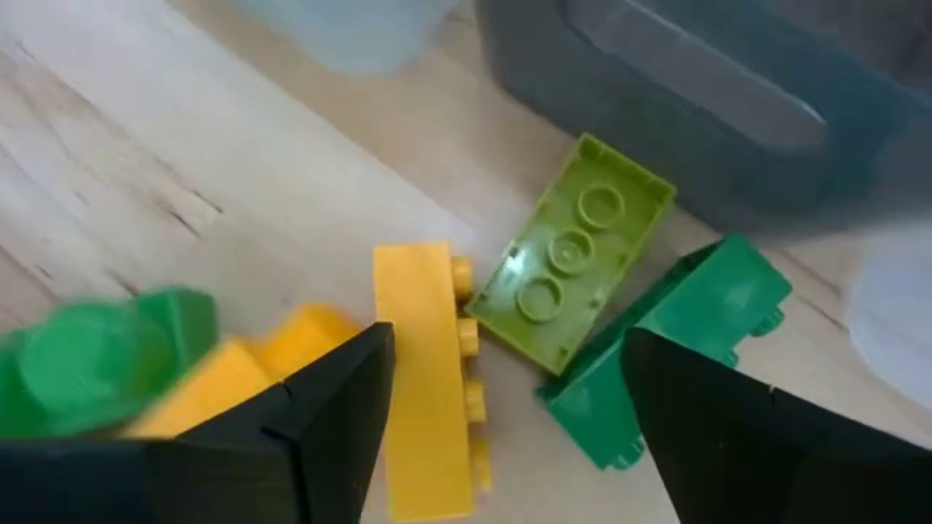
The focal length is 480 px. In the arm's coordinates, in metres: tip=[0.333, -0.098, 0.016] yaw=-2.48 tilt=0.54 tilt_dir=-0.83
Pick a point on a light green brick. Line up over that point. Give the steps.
Light green brick: at (578, 251)
Going straight down, the gripper lands at: (509, 345)
Offset right in the image ≈ 0.019 m
Offset up in the image ≈ 0.027 m
Image right, in the arm's axes = (cos(yaw), sin(yaw)) = (cos(-2.48), sin(-2.48)) = (-0.789, -0.614)
Image up, in the arm's axes = (-sin(yaw), cos(yaw)) = (0.614, -0.789)
Move = offset right × image right + offset up × image up = 0.019 × (-0.789, -0.614) + 0.027 × (0.614, -0.789) = (0.002, -0.033) m
Goal = tip + move = (0.333, -0.098) + (0.002, -0.033) = (0.335, -0.131) m
Length of the move = √(0.002² + (-0.033)²) = 0.033 m
Already lined up (within 0.02 m)? 0.033 ≥ 0.02, so no
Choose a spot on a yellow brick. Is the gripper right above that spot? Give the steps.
Yellow brick: at (424, 382)
Going straight down, the gripper lands at: (509, 345)
Offset right in the image ≈ -0.020 m
Offset up in the image ≈ -0.008 m
Image right, in the arm's axes = (cos(yaw), sin(yaw)) = (cos(-2.48), sin(-2.48)) = (-0.789, -0.614)
Image up, in the arm's axes = (-sin(yaw), cos(yaw)) = (0.614, -0.789)
Move = offset right × image right + offset up × image up = -0.020 × (-0.789, -0.614) + (-0.008) × (0.614, -0.789) = (0.011, 0.019) m
Goal = tip + move = (0.333, -0.098) + (0.011, 0.019) = (0.344, -0.079) m
Length of the move = √(0.011² + 0.019²) = 0.022 m
Lined up (within 0.02 m)? 0.022 ≥ 0.02, so no
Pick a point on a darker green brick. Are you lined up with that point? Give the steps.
Darker green brick: at (688, 315)
Going straight down, the gripper lands at: (509, 345)
Offset right in the image ≈ 0.041 m
Offset up in the image ≈ 0.007 m
Image right, in the arm's axes = (cos(yaw), sin(yaw)) = (cos(-2.48), sin(-2.48)) = (-0.789, -0.614)
Image up, in the arm's axes = (-sin(yaw), cos(yaw)) = (0.614, -0.789)
Move = offset right × image right + offset up × image up = 0.041 × (-0.789, -0.614) + 0.007 × (0.614, -0.789) = (-0.028, -0.031) m
Goal = tip + move = (0.333, -0.098) + (-0.028, -0.031) = (0.305, -0.129) m
Length of the move = √((-0.028)² + (-0.031)²) = 0.042 m
Lined up (within 0.02 m)? 0.042 ≥ 0.02, so no
